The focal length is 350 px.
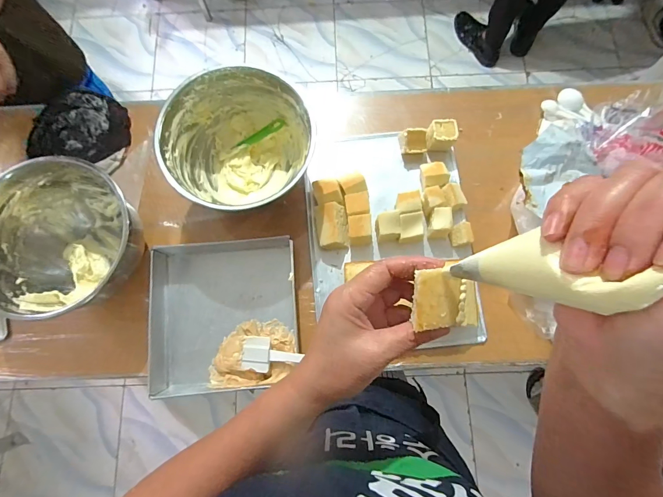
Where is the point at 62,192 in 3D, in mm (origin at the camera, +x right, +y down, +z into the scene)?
(-400, -83, 519)

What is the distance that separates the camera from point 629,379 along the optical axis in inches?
5.75

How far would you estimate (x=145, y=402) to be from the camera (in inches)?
45.62

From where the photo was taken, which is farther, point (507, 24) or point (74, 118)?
point (507, 24)

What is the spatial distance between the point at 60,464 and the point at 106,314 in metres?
1.06

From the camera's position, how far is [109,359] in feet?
1.76

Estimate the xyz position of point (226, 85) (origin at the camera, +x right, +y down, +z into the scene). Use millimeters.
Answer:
(-154, -238, 511)

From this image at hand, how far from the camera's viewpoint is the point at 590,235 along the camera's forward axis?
0.14 m

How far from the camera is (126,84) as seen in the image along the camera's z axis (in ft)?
4.74

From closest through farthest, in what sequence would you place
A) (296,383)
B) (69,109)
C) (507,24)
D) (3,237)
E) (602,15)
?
1. (296,383)
2. (3,237)
3. (69,109)
4. (507,24)
5. (602,15)

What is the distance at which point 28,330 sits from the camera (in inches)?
21.19

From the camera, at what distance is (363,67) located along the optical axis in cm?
142.9

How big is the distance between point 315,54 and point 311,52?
1.9 cm

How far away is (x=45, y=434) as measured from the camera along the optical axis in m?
1.16

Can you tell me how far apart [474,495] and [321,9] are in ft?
5.57

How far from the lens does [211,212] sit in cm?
56.8

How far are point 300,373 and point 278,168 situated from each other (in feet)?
1.31

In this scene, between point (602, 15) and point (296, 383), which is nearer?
point (296, 383)

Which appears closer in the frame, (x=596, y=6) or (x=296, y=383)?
(x=296, y=383)

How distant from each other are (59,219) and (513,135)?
734 mm

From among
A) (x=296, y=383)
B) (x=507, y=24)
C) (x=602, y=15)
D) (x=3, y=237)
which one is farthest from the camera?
(x=602, y=15)

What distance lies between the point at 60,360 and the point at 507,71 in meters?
1.63

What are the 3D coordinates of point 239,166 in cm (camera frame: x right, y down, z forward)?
(-15.0, -13.3, 56.8)
